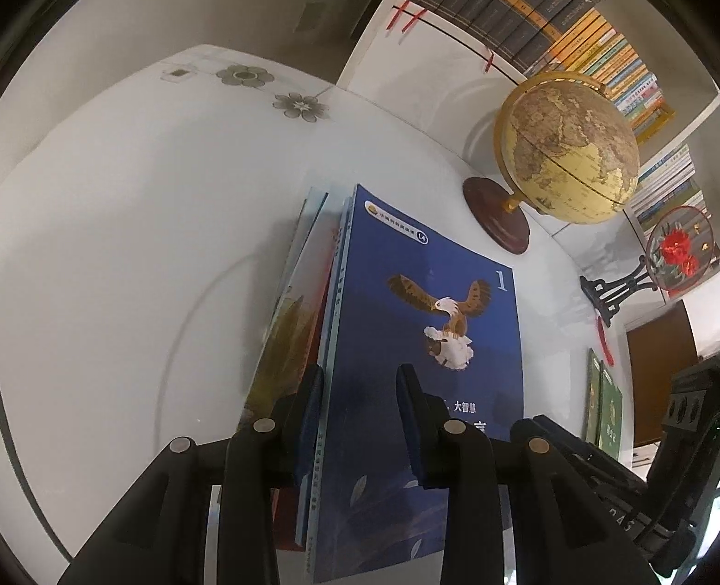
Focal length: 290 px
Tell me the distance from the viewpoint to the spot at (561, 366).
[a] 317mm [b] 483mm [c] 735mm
a
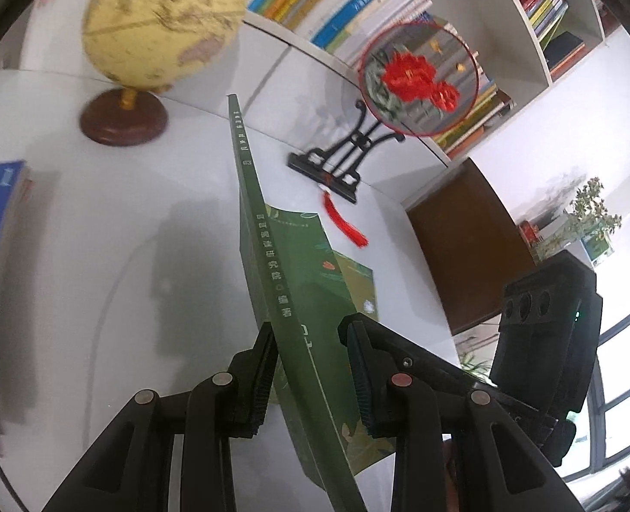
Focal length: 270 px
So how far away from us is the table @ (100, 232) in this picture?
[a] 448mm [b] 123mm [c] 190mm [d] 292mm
c
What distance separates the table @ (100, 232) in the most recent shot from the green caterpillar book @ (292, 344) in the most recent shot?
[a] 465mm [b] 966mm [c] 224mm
c
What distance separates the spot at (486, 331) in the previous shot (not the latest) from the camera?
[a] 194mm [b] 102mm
a
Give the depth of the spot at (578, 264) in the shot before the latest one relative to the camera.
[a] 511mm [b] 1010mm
a
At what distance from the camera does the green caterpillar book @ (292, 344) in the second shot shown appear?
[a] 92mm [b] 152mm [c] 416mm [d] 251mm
a
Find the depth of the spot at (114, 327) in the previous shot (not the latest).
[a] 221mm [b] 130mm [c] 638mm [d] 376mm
b
